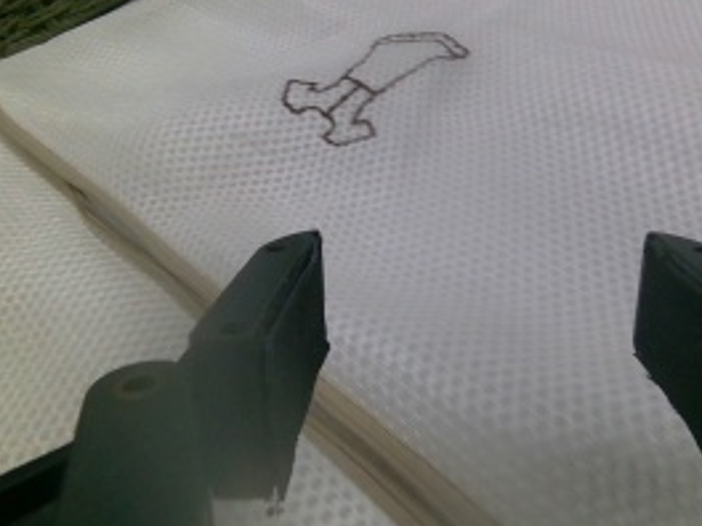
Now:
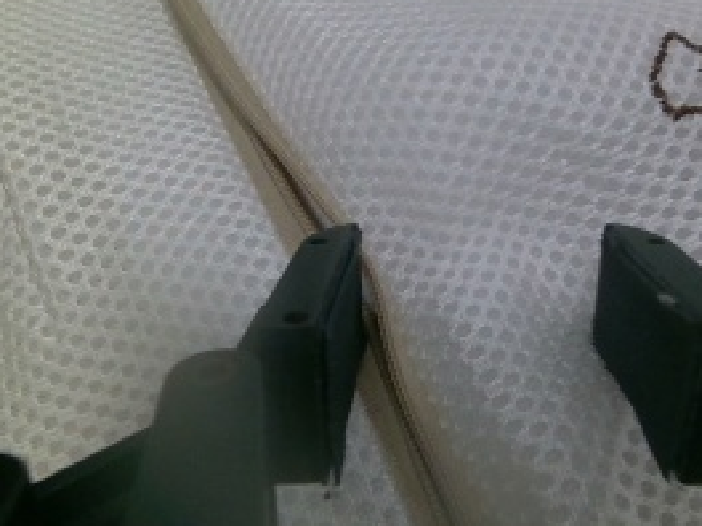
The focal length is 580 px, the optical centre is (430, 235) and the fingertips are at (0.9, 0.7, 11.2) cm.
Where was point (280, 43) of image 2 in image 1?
[83, 137]
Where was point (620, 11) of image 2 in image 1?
[265, 77]
